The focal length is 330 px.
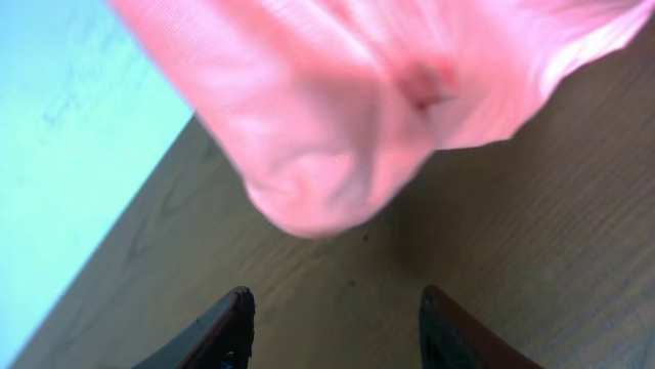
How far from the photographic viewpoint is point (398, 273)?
25.6 cm

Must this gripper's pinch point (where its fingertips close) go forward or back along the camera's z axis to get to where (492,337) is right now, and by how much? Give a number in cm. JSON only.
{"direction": "back", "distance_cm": 3.2}

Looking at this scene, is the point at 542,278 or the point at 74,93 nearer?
the point at 542,278

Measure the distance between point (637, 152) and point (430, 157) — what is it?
12.6 centimetres

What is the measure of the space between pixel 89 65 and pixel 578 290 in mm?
548

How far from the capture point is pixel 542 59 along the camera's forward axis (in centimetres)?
22.0

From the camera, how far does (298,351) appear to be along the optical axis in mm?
284

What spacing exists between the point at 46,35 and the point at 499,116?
48.8 cm

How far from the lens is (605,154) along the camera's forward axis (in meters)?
0.20

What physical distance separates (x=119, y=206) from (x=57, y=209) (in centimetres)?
8.0

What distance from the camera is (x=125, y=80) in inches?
17.69

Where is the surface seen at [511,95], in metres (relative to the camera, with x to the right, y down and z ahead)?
(0.123, -0.061, 0.224)

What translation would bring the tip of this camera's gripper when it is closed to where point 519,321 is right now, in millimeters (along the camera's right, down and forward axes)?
(118, 50, 108)

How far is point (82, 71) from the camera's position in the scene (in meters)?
0.42

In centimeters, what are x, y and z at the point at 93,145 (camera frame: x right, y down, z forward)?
(-34.0, -5.8, 47.3)

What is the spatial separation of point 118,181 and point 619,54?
61.5 cm

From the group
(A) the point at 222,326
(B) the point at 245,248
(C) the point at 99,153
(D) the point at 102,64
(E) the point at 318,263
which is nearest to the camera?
(A) the point at 222,326

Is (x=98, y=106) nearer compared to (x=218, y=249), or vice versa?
(x=218, y=249)

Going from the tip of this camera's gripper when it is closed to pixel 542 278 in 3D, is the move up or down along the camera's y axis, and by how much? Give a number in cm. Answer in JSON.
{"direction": "down", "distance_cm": 2.4}

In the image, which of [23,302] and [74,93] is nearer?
[74,93]

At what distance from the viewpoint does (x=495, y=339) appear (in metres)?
0.06

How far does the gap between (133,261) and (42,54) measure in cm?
28.7

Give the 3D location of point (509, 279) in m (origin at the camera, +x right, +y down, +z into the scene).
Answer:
(0.116, 0.061, 0.214)

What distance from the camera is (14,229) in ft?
1.58

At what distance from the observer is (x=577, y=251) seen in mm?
198

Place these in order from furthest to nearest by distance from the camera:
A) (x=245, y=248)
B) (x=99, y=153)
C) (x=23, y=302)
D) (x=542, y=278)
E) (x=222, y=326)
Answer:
(x=23, y=302), (x=99, y=153), (x=245, y=248), (x=542, y=278), (x=222, y=326)

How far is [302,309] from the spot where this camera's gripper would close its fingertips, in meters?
0.21
